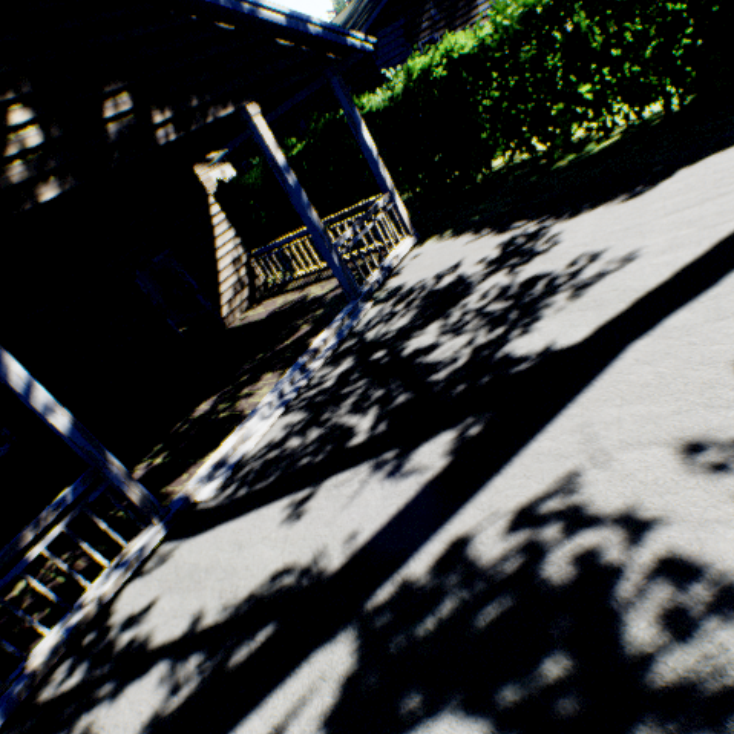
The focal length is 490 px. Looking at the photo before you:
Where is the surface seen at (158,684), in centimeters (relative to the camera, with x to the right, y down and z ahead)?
(-172, 262, 392)

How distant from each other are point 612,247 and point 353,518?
183 inches

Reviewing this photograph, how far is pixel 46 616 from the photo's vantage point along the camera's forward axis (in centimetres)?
544

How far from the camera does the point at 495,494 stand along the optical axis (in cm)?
382

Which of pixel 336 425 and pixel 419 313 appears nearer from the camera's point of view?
pixel 336 425

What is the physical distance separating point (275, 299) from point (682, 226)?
9013 mm

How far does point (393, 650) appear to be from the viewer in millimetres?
3143

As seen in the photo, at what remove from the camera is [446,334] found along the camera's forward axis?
647cm

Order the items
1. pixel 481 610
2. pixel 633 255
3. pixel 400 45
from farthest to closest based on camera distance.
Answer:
pixel 400 45, pixel 633 255, pixel 481 610

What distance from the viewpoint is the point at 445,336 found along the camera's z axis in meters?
6.46

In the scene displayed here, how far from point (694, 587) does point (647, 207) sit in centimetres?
555

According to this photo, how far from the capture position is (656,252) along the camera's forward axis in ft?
18.3

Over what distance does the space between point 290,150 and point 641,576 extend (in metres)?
15.3

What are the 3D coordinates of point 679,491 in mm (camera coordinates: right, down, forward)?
(1996, 800, 3081)

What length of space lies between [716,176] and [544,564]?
232 inches

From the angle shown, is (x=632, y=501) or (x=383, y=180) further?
(x=383, y=180)

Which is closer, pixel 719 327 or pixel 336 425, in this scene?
pixel 719 327

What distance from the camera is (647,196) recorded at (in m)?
6.86

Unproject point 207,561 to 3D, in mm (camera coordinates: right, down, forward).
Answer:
(-1647, 2019, 4974)

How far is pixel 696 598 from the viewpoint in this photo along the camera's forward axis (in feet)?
8.32

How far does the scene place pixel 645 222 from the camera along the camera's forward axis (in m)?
6.27

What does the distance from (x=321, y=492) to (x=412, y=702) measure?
94.6 inches

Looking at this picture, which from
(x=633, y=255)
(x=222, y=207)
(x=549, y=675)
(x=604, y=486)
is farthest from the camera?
(x=222, y=207)
